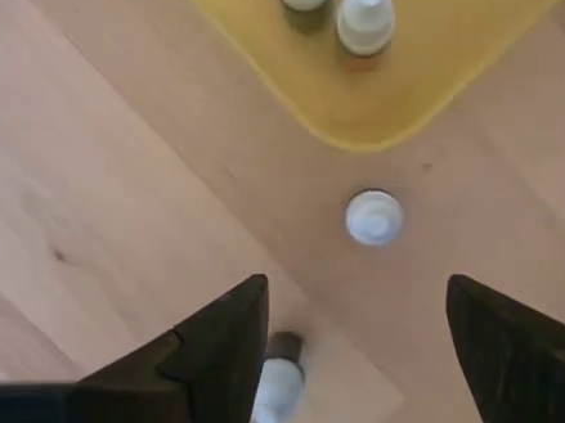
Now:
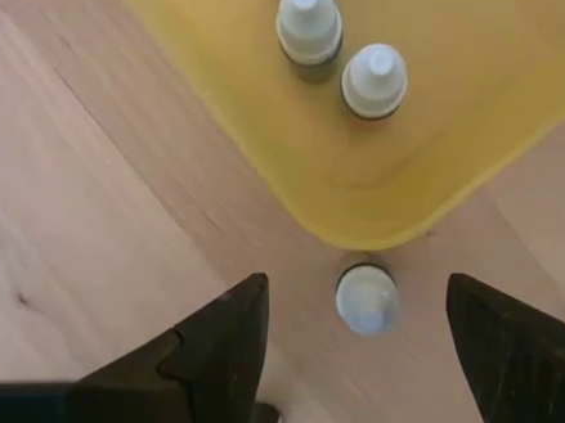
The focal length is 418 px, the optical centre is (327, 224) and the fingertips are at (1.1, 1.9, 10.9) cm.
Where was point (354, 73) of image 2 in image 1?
[348, 9]
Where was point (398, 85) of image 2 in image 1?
[387, 16]
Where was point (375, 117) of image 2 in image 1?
[369, 54]
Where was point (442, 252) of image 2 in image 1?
[438, 180]
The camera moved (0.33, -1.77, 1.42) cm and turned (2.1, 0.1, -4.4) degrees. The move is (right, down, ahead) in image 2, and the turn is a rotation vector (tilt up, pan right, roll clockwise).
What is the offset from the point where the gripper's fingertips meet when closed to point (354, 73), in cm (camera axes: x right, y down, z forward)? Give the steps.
Same point in image 1: (348, 9)
Lens distortion: small
With the camera's turn undone = (348, 9) rotated by (-2.1, -0.1, 4.4) degrees = (362, 30)
Disparity in y = 30 − 73 = -43 px
Pixels from centre = 30 − 224 = -194 px
Depth = (focal length × move down − pixels from centre × move ahead) ÷ disparity = (418 × (-1.77) − (-194) × 1.42) ÷ (-43) = (-739.86 − (-275.48)) ÷ (-43) = -464.38 ÷ (-43) = 10.8 cm
Right of the camera = (x − centre x) × depth ÷ focal length = (354 − 327) × 10.8 ÷ 418 = 0.7 cm
Down from the camera = (y − centre y) × depth ÷ focal length = (73 − 224) × 10.8 ÷ 418 = -3.9 cm
Offset = (right, down, depth) − fingertips = (0.7, -3.9, 10.8) − (1.1, 1.9, 10.9) = (-0.4, -5.8, -0.1) cm
Between the fingers? no
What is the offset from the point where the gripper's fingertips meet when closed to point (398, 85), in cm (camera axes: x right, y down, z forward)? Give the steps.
Same point in image 1: (387, 16)
Lens distortion: small
With the camera's turn undone = (387, 16) rotated by (-2.1, -0.1, 4.4) degrees = (400, 40)
Disparity in y = 40 − 85 = -45 px
Pixels from centre = 40 − 224 = -184 px
Depth = (focal length × move down − pixels from centre × move ahead) ÷ disparity = (418 × (-1.77) − (-184) × 1.42) ÷ (-45) = (-739.86 − (-261.28)) ÷ (-45) = -478.58 ÷ (-45) = 10.6 cm
Right of the camera = (x − centre x) × depth ÷ focal length = (398 − 327) × 10.6 ÷ 418 = 1.8 cm
Down from the camera = (y − centre y) × depth ÷ focal length = (85 − 224) × 10.6 ÷ 418 = -3.5 cm
Offset = (right, down, depth) − fingertips = (1.8, -3.5, 10.6) − (1.1, 1.9, 10.9) = (0.7, -5.4, -0.3) cm
Between the fingers? no
